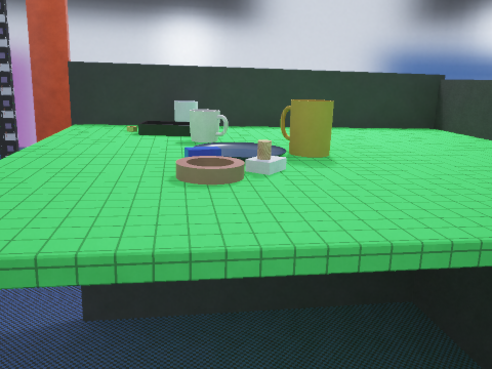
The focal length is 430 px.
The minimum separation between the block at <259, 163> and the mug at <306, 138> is 13.8 cm.
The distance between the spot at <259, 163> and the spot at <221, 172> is 10.2 cm.
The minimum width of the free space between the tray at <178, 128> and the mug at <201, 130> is 2.7 cm.
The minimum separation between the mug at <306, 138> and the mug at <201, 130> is 13.8 cm.
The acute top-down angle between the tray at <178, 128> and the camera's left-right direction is 0 degrees.
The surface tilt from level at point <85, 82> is 90 degrees.
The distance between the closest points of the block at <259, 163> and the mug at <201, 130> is 27.9 cm.
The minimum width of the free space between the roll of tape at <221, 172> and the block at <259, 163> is 2.0 cm.
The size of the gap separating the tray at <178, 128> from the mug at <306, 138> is 24.6 cm.
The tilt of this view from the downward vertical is 76 degrees.
